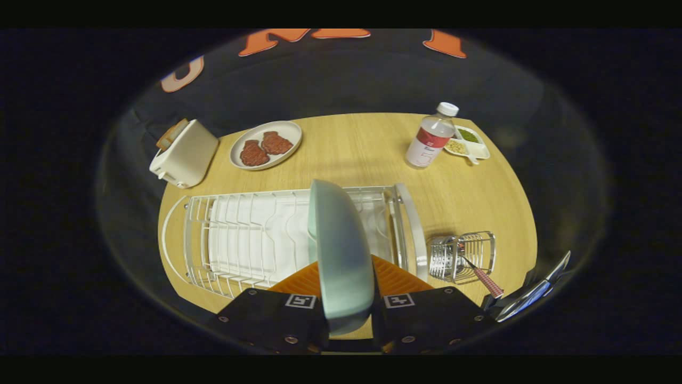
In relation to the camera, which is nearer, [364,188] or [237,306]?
[237,306]

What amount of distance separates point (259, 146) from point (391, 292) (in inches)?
17.31

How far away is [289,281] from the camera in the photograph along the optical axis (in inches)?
3.75

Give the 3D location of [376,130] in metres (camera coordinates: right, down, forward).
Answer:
(0.075, -0.190, 0.388)

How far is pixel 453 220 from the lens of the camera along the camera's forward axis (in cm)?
29.2

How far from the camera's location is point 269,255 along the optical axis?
28.8 cm

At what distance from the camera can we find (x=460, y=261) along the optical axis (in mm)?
239

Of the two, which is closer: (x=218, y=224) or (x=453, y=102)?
(x=218, y=224)

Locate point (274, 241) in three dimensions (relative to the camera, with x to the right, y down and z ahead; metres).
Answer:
(-0.132, 0.091, 0.297)

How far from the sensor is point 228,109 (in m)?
0.404

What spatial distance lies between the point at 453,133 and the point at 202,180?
24.14 inches

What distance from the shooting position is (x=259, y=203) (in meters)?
0.328

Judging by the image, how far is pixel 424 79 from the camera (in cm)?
34.8

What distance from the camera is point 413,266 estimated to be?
0.882 feet

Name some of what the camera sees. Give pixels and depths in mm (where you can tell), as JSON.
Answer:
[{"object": "dish rack", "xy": [240, 240], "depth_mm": 300}, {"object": "plate", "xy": [341, 261]}]

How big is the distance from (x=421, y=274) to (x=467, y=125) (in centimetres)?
51.0

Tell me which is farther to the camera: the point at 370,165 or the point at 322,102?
the point at 322,102

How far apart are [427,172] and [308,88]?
404 mm
